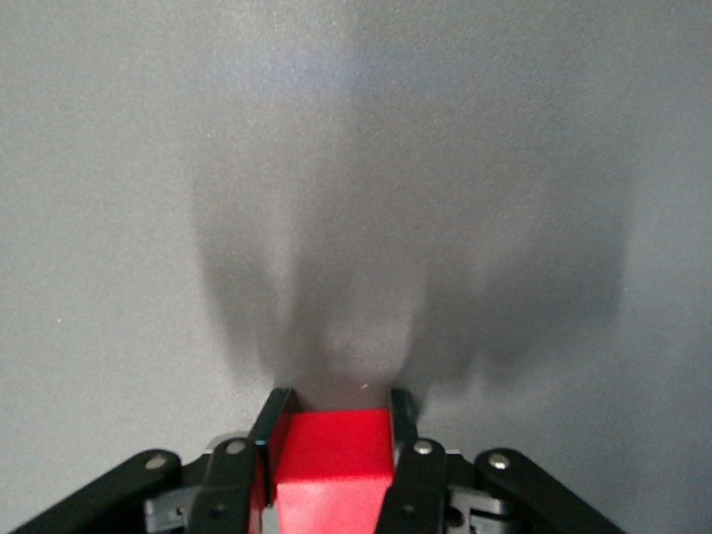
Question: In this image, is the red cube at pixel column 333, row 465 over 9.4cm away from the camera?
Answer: Yes

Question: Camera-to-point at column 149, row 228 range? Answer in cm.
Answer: 13.9cm

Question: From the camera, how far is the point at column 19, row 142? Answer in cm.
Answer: 13.4cm

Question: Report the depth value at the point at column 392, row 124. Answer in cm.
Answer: 13.0cm

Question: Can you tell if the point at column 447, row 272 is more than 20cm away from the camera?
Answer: No

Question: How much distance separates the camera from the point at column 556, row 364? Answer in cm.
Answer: 14.6cm

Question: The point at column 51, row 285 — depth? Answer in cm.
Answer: 14.5cm

